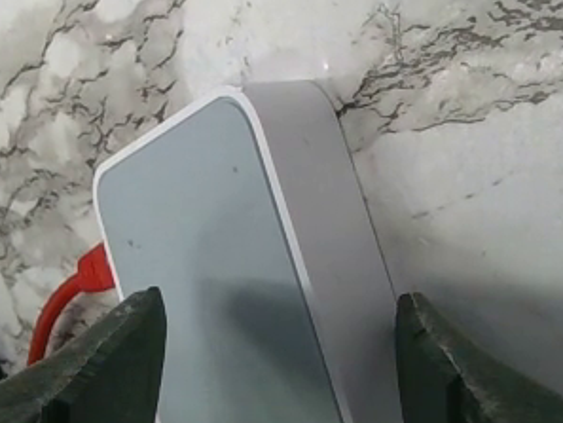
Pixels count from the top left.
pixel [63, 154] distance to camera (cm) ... 24.7
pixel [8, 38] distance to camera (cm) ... 26.1
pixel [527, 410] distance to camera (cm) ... 8.5
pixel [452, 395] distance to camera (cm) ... 9.1
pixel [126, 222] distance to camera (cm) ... 18.3
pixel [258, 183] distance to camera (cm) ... 14.6
